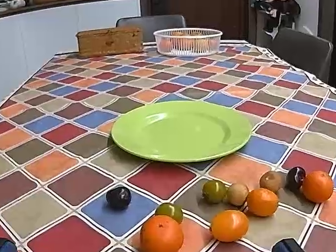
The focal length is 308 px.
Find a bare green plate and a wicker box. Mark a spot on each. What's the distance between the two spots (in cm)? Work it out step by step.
Bare green plate: at (181, 132), depth: about 49.2 cm
Wicker box: at (109, 41), depth: about 111.4 cm
Gap across the image: about 43.9 cm
Depth gap = 111.4 - 49.2 = 62.2 cm
Straight-line distance = sqrt(gap across the image^2 + depth gap^2) = sqrt(43.9^2 + 62.2^2) = 76.1 cm
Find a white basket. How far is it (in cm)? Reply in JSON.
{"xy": [188, 41], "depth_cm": 100.3}
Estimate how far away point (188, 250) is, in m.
0.280
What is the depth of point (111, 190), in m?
0.377
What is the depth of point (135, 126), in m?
0.508
